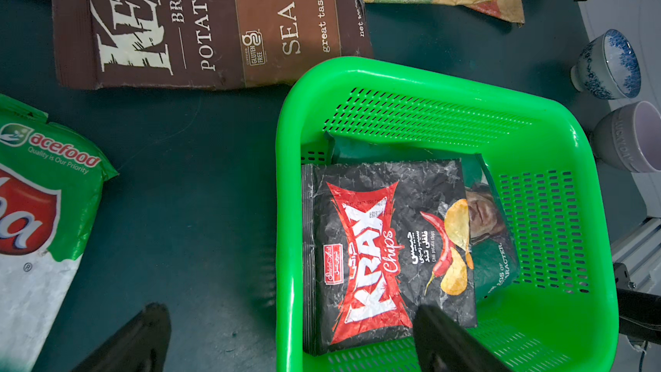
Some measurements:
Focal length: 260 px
Prompt: quick check: the green basket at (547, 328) left or right of the tool tip
a) right
b) left
Response: a

Prompt: How far should the end effector advance along its axis to be level with the green basket?
a) 1.7 inches
b) 2.9 inches
c) 1.0 inches
d) 4.8 inches
Response: d

Prompt: wrist camera vertical offset from the gripper's centerline to the green basket
a) down 7.3 inches
b) up 7.3 inches
Response: a

